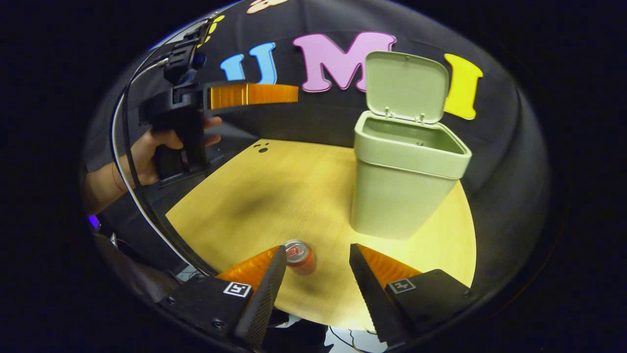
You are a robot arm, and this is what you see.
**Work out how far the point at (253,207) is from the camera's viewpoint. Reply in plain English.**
The camera depth at the point at (253,207) is 0.463 metres.

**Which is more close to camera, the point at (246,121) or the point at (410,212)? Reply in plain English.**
The nearer to the camera, of the point at (246,121) and the point at (410,212), is the point at (410,212).

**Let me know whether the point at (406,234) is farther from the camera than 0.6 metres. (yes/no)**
No

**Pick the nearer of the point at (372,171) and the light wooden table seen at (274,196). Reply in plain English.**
Comparing the point at (372,171) and the light wooden table seen at (274,196), the smaller distance from the camera belongs to the point at (372,171).

